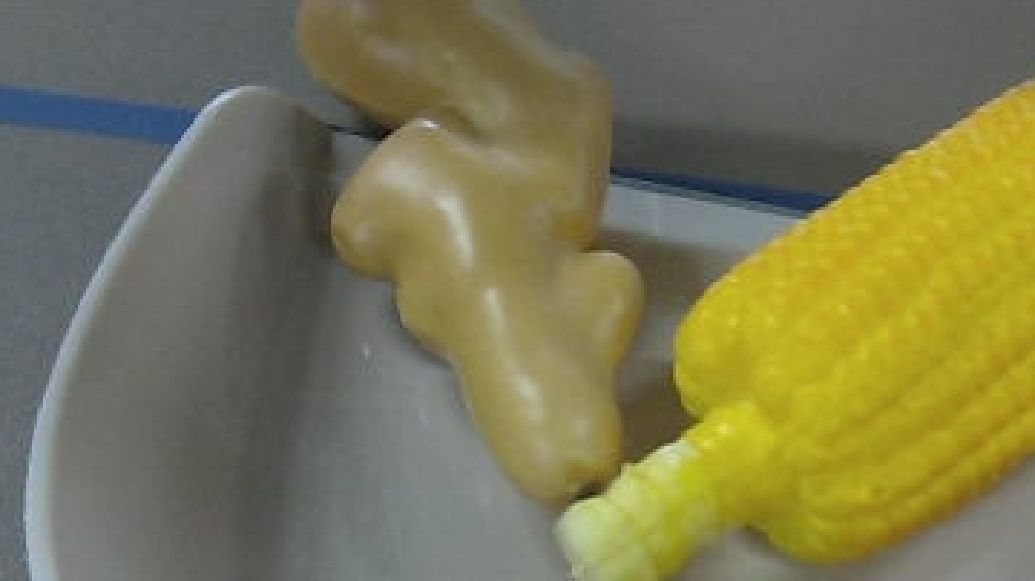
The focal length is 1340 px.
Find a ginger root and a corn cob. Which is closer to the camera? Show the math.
Ginger root: pixel (475, 199), depth ~ 22.7 cm
Corn cob: pixel (947, 314), depth ~ 19.7 cm
Compare the depths: 19.7 < 22.7
Answer: corn cob
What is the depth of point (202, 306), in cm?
24.0
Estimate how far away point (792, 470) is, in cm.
19.6
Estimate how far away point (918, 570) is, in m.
0.22
